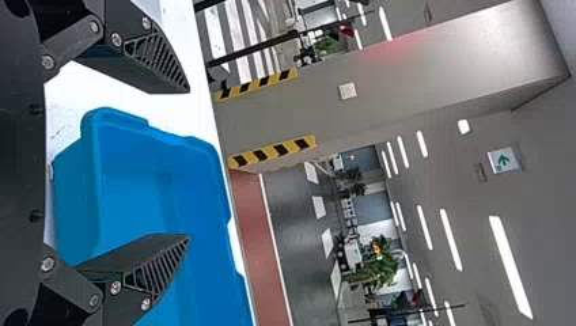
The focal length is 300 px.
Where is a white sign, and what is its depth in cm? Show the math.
Pixel: (504, 163)
Endpoints: (501, 150), (506, 171)
Span in pixels = √((506 - 501)² + (171 - 150)²) = 22 px
Actual span ≈ 21.9 cm
Depth = focal length · actual span / span in pixels = 300 · 21.9 / 22 = 298.6 cm
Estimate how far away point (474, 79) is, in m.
2.236
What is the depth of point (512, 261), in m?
3.692
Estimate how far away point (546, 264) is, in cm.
302.1
